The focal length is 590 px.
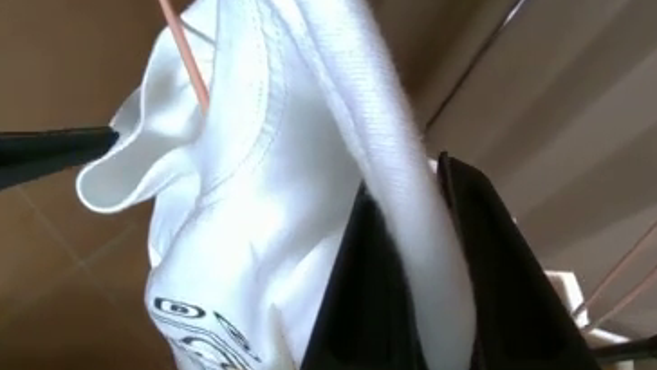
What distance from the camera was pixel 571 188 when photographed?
1.17 meters

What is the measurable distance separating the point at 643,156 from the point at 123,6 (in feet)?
4.10

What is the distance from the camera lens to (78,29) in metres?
1.46

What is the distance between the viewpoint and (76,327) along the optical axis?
3.870ft

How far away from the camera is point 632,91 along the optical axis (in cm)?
90.0

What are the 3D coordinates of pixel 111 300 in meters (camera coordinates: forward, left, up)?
(1.211, 0.437, -0.237)

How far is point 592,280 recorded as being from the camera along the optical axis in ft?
4.30

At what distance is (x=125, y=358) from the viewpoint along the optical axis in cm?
117.7

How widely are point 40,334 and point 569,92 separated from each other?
110.1 cm

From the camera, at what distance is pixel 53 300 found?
118.6 centimetres

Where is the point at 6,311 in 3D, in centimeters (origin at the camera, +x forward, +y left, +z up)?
(116.4, 61.9, -24.6)

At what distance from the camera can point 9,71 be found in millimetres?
1378

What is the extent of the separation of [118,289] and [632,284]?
3.575 ft

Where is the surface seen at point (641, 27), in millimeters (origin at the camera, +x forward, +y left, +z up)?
(819, -463, 232)

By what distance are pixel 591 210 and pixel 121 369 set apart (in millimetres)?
1001

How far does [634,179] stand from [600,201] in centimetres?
11.8

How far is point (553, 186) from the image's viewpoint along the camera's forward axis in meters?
1.21
